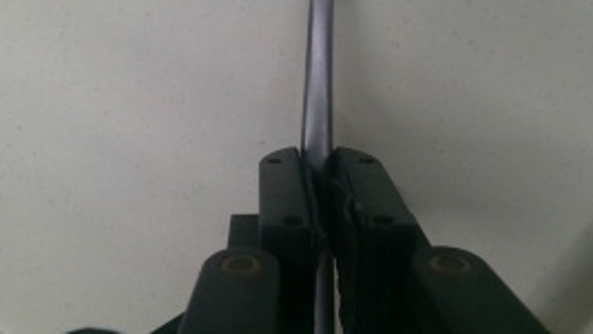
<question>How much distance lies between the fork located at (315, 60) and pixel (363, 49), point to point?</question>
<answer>1.4 cm</answer>
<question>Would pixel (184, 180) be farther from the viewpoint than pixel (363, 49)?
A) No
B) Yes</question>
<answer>B</answer>
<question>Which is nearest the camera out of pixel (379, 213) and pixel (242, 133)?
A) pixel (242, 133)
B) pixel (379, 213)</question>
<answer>B</answer>
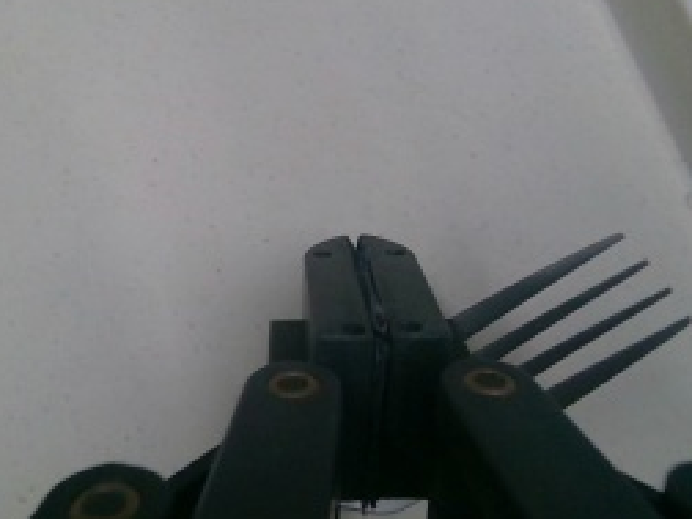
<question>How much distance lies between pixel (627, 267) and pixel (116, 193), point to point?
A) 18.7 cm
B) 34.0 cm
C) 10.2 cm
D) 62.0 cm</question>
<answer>C</answer>
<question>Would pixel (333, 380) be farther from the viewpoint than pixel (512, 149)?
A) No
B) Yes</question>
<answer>A</answer>
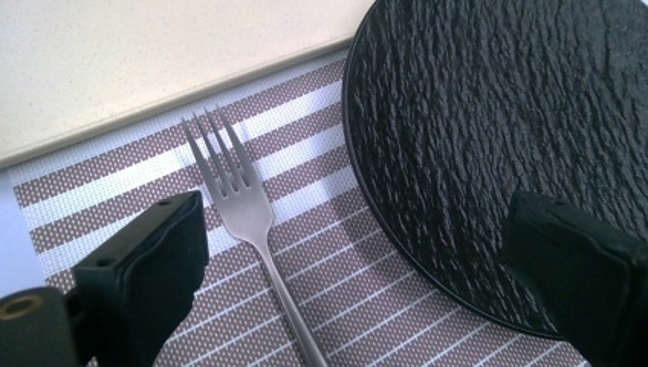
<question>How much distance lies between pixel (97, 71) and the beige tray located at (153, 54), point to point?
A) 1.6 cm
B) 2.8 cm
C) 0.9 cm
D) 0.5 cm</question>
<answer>B</answer>
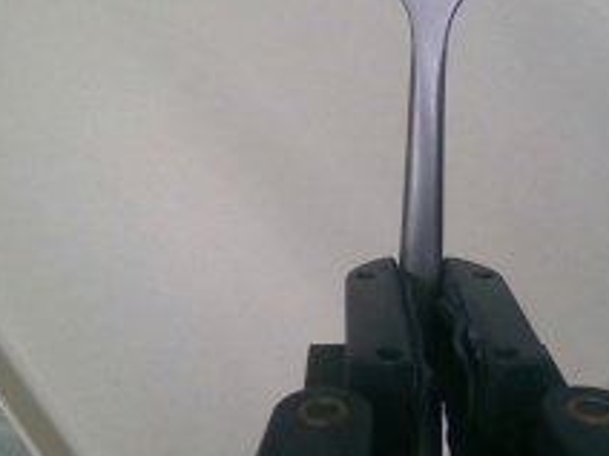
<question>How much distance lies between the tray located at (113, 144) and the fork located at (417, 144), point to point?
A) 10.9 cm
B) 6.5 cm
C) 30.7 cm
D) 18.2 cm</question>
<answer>D</answer>
